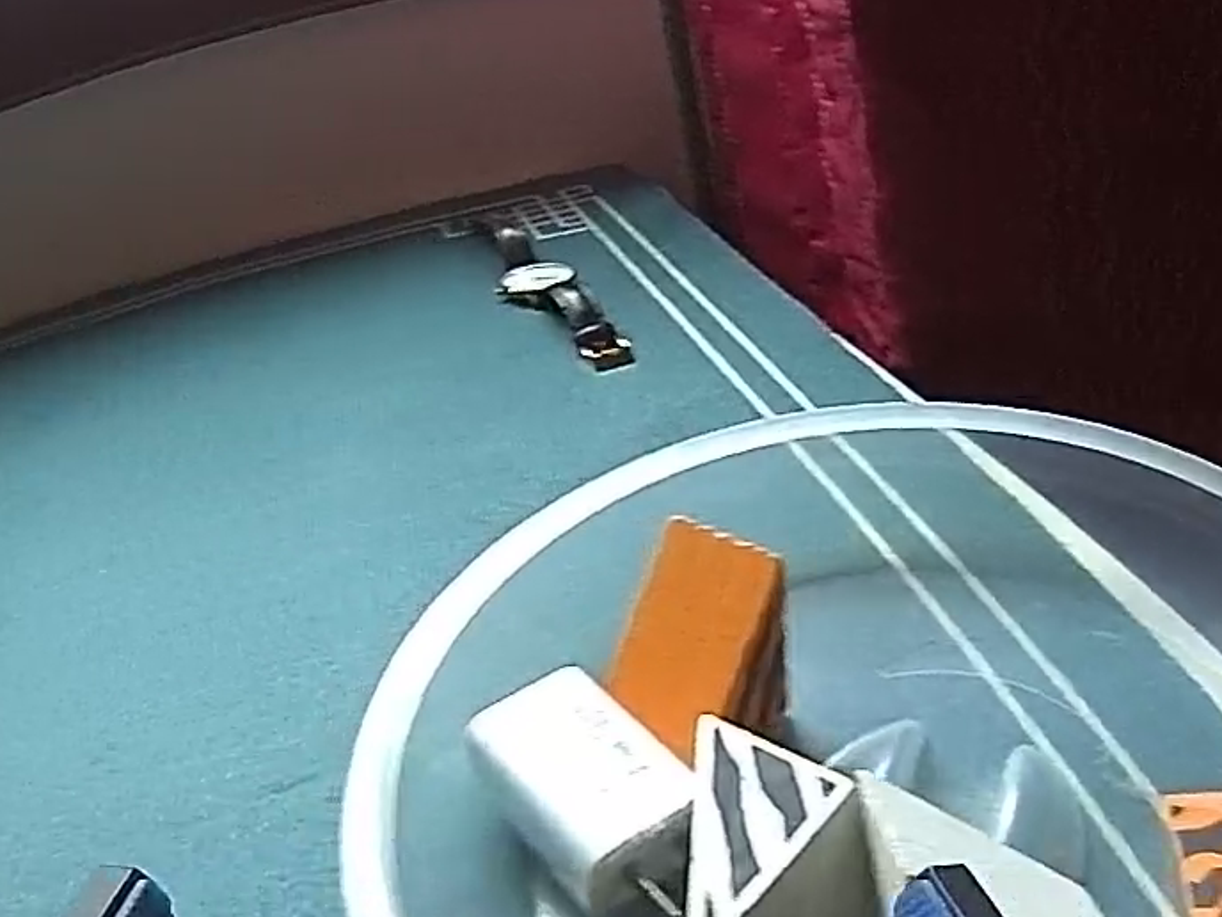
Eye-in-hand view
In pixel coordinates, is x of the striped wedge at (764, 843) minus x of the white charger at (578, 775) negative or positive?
positive

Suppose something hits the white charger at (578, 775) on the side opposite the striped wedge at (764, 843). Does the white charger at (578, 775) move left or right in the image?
right

